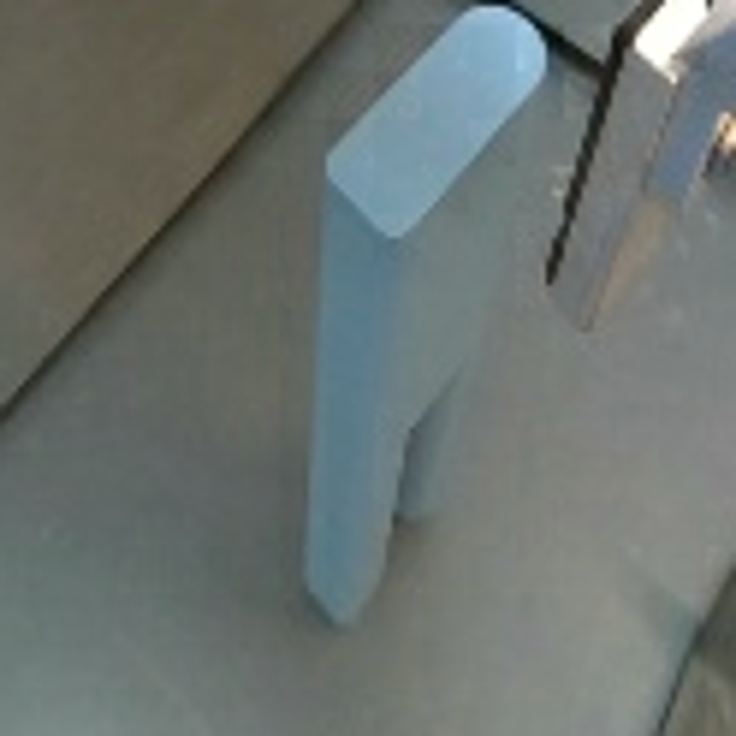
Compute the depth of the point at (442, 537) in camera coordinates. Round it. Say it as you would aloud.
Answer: Thirty-one centimetres.
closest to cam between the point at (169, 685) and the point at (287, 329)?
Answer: The point at (169, 685).
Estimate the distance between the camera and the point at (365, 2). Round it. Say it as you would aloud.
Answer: Forty centimetres.
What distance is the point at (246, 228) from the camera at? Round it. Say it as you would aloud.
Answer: Thirty-five centimetres.
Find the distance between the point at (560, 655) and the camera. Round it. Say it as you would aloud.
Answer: Thirty centimetres.
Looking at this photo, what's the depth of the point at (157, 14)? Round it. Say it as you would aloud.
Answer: Thirty-three centimetres.
